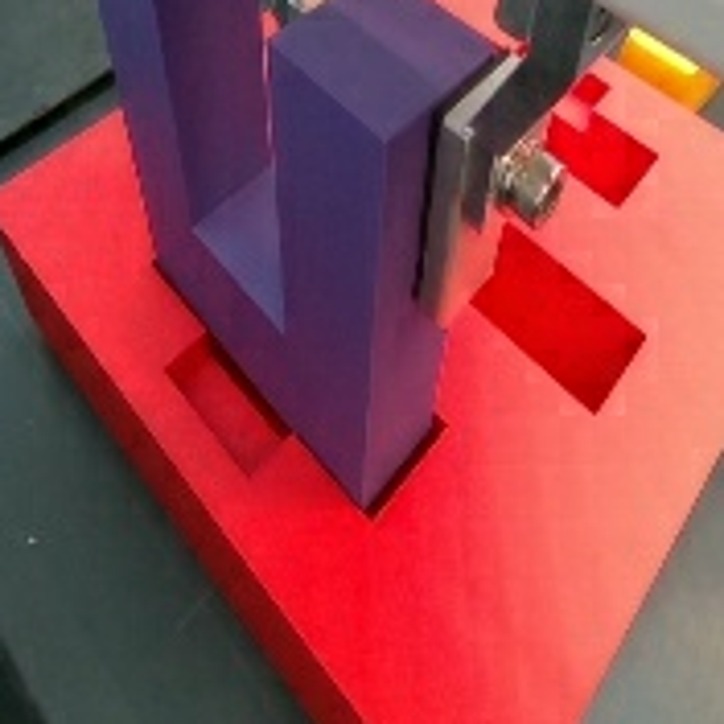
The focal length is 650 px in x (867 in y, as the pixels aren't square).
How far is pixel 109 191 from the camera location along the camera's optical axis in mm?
234

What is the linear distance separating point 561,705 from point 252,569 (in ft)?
0.266

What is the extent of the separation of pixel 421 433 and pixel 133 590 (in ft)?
0.359

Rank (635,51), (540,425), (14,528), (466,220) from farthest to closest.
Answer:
(635,51)
(14,528)
(540,425)
(466,220)

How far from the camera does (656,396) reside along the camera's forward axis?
201 mm

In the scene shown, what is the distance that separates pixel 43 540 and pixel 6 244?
0.082 meters

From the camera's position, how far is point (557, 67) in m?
0.102

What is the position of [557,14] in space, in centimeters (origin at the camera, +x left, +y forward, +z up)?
(-3.0, 9.7, 3.9)

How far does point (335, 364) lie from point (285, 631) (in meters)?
0.059

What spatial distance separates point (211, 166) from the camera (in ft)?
0.584

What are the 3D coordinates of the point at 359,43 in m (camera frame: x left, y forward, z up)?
(0.000, 0.116, 0.043)

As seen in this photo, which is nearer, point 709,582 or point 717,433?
point 717,433

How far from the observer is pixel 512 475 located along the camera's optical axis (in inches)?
7.33

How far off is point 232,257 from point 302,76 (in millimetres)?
72

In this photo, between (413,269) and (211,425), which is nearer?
(413,269)

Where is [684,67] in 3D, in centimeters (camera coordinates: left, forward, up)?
(-15.8, 31.5, 10.8)

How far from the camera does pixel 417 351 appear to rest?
154 millimetres

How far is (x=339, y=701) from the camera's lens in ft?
0.534

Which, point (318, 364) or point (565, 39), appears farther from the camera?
point (318, 364)

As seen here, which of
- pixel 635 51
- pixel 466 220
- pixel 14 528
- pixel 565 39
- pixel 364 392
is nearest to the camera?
pixel 565 39

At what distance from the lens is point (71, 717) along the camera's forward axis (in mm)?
198

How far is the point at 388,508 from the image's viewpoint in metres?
0.180

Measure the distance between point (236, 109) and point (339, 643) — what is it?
110 mm
